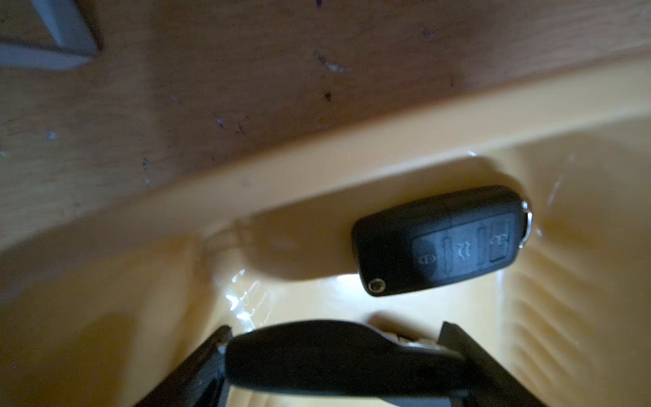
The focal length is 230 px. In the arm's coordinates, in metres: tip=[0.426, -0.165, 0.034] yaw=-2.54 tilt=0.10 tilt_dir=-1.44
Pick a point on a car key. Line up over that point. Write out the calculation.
Car key: at (345, 356)
Going straight down, the gripper lands at: (331, 297)
Error right in the image ≈ 0.002 m
Error up in the image ≈ 0.018 m, after correcting for the viewing angle (in raw pixels, the point is below the landing spot)
Image right, in the arm's axes = (cos(yaw), sin(yaw)) = (cos(-2.54), sin(-2.54)) = (-0.824, -0.566)
Image up, in the arm's axes = (-sin(yaw), cos(yaw)) = (0.566, -0.824)
Move = error right × image right + error up × image up = 0.002 × (-0.824, -0.566) + 0.018 × (0.566, -0.824) = (0.009, -0.016) m
Goal = tip + move = (0.426, -0.165) + (0.009, -0.016) = (0.435, -0.181) m
Distance to move = √(0.009² + (-0.016)²) = 0.018 m
Lined up already (within 0.02 m)? 0.018 < 0.02, so yes
